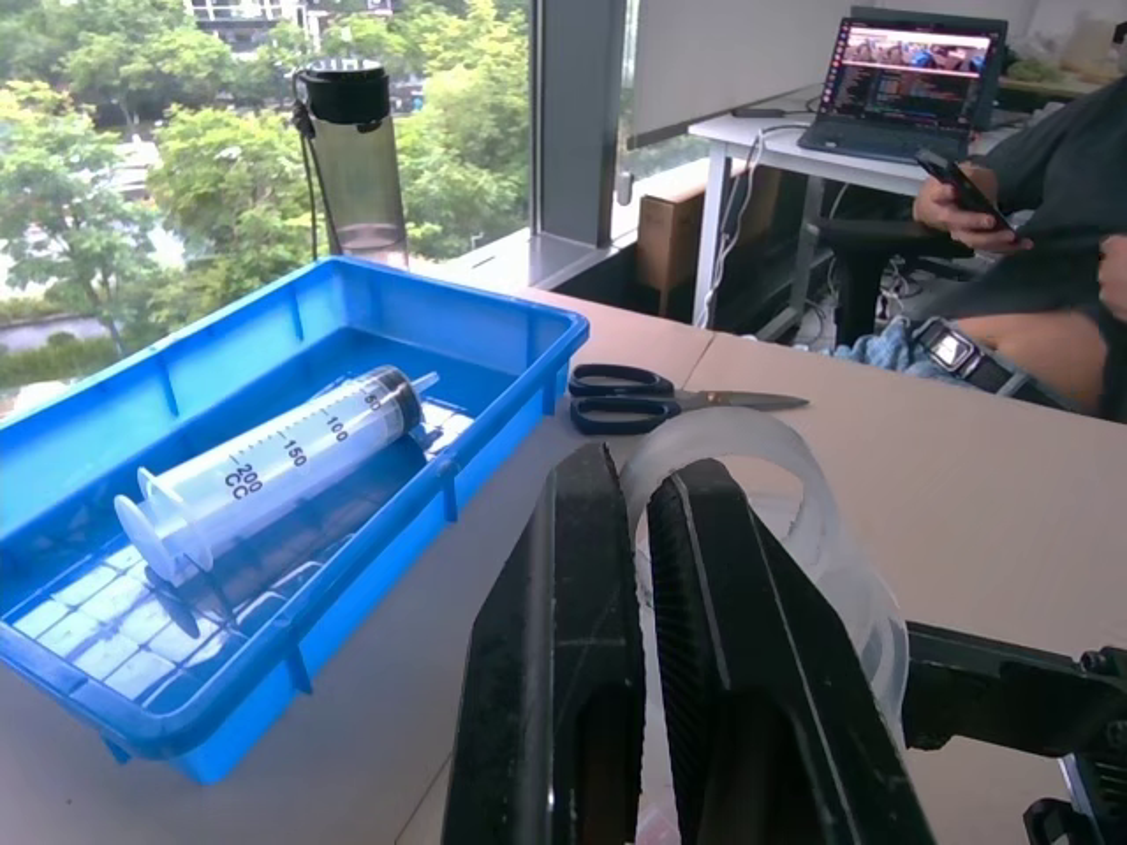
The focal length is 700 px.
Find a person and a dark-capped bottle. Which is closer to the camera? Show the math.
Person: pixel (1039, 210), depth ~ 91.5 cm
Dark-capped bottle: pixel (351, 161), depth ~ 55.6 cm
Comparison: 55.6 < 91.5
Closer to the camera: dark-capped bottle
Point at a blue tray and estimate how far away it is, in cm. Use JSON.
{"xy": [108, 440], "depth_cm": 40.9}
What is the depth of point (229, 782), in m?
0.273
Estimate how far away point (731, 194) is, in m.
1.279
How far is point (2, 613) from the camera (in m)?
0.339
